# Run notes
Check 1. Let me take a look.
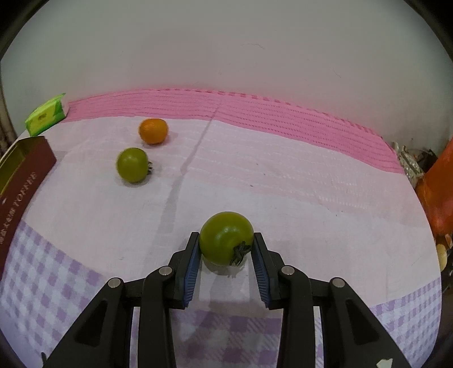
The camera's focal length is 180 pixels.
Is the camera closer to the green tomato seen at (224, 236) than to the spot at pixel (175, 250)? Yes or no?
Yes.
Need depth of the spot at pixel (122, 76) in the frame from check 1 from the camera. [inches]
Roughly 13.1 inches.
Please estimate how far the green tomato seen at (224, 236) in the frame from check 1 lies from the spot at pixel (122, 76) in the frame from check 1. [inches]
Roughly 18.8 inches.
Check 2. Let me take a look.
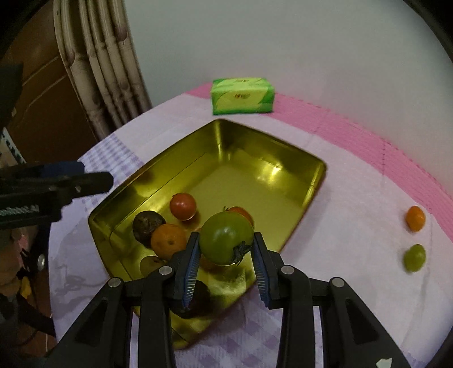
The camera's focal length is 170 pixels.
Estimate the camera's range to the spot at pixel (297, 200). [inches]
Roughly 7.9 inches.
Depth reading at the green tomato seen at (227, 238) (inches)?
Roughly 4.0 inches.
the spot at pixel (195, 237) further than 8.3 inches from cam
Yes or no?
No.
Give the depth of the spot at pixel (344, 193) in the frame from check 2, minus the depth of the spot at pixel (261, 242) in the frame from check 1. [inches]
3.9 inches.
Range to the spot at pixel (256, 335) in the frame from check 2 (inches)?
Roughly 4.5 inches.
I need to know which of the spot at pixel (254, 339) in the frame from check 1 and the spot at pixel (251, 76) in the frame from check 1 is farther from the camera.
The spot at pixel (251, 76) in the frame from check 1.
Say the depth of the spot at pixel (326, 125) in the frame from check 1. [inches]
Roughly 12.3 inches.
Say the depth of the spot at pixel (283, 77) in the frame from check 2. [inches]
Roughly 14.7 inches.
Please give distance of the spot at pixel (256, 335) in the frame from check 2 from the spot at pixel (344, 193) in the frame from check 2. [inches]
Roughly 8.0 inches.
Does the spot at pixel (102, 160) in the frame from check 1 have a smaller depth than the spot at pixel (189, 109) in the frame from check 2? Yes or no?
Yes.
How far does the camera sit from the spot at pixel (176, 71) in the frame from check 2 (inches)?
Roughly 24.8 inches.
